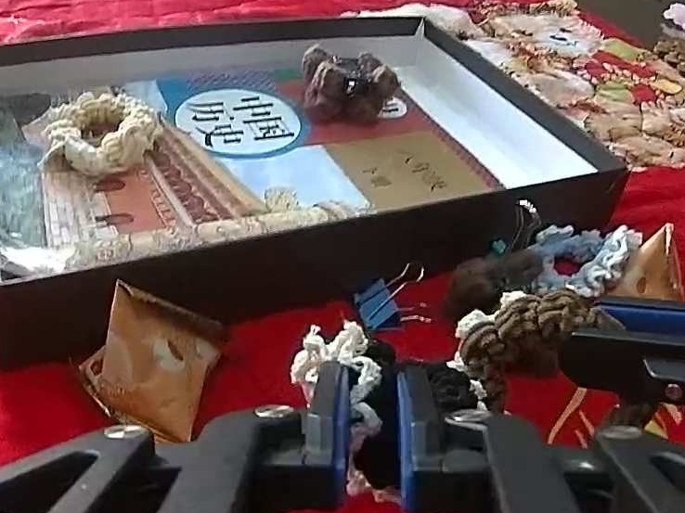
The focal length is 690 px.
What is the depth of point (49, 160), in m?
0.328
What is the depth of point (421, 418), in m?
0.106
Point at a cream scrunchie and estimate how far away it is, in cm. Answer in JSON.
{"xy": [96, 125], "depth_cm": 35.5}
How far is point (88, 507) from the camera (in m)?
0.069
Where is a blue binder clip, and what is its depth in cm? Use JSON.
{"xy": [382, 299], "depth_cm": 29.0}
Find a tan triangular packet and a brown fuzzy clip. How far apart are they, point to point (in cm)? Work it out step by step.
Tan triangular packet: at (150, 357), depth ≈ 21.4 cm
Brown fuzzy clip: at (349, 80), depth ≈ 39.7 cm
Gap in the image plane ≈ 13.8 cm
Depth gap = 39.7 − 21.4 = 18.3 cm
Total distance = √(gap in the image plane² + depth gap²) = √(13.8² + 18.3²) = 22.9 cm
